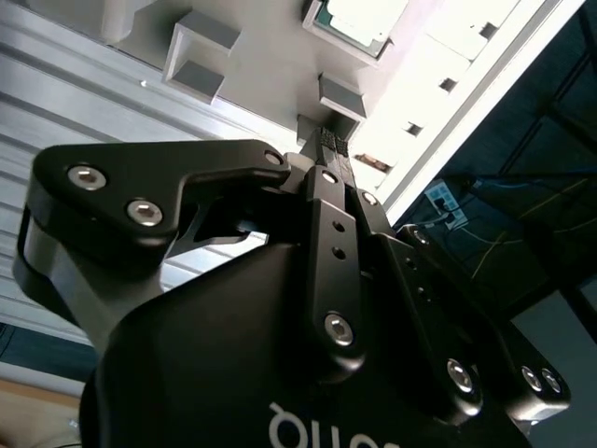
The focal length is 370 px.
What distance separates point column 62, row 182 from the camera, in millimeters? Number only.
70
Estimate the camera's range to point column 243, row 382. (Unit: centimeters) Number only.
6.1
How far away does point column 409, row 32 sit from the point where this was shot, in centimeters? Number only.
23.9
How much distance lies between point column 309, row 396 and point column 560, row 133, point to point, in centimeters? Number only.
138.1
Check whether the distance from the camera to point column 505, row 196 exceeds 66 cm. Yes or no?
Yes.
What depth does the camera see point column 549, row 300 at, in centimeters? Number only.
151.3
